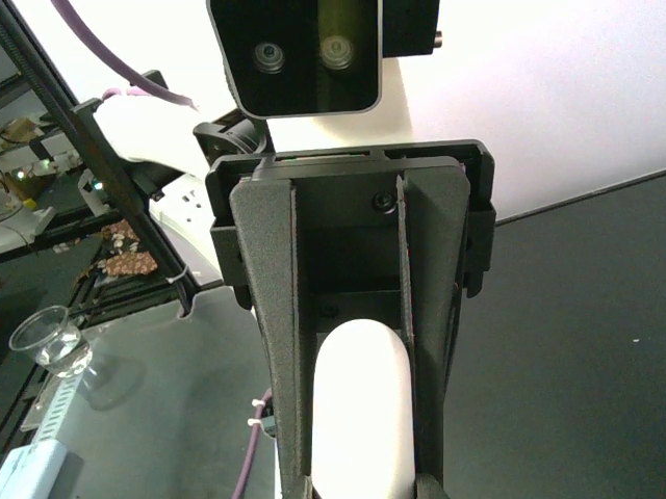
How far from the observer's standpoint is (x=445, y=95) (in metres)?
0.672

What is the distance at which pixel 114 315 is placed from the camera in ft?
2.807

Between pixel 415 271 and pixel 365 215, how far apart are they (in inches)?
1.30

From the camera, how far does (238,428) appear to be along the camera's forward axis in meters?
0.569

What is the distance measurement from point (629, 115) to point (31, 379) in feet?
3.596

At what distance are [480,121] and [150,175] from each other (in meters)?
0.498

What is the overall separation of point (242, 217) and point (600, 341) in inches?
20.47

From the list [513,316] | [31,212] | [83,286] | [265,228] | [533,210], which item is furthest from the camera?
[31,212]

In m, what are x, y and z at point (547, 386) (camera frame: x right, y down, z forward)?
(0.240, 0.153, 0.488)

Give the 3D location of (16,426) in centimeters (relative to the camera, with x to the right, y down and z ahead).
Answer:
(-48.2, 27.1, 70.4)

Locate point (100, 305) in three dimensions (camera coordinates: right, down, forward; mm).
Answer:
(-453, 109, 900)

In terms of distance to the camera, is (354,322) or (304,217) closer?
(354,322)

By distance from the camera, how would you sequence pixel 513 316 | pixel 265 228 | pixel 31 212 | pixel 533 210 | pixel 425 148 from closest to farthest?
pixel 265 228 → pixel 425 148 → pixel 513 316 → pixel 533 210 → pixel 31 212

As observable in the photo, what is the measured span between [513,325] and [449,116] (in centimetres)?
33.4

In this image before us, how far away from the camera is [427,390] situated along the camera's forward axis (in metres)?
0.113

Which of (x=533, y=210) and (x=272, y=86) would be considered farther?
(x=533, y=210)

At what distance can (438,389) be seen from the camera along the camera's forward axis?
4.47 inches

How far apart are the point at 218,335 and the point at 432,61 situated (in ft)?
1.727

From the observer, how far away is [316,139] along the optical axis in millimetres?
165

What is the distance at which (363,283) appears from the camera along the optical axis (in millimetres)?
165

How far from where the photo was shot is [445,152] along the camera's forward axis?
15.7cm

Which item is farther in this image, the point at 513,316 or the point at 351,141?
the point at 513,316

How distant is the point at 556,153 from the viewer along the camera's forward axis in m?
0.745
